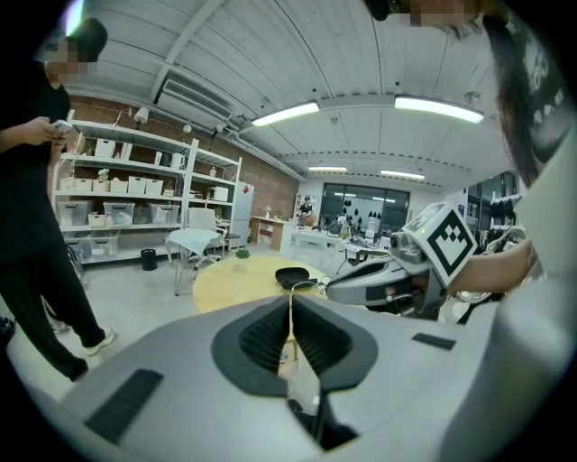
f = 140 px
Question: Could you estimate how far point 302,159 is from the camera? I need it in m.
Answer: About 3.87 meters.

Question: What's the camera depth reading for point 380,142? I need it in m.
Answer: About 2.30 meters.

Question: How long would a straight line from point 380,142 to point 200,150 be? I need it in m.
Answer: About 3.50 meters.

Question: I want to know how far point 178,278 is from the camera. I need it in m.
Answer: About 1.41 meters.

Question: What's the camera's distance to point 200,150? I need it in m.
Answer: About 1.82 meters.

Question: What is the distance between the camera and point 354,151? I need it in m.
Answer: About 3.02 meters.

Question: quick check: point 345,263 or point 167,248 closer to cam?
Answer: Point 167,248.

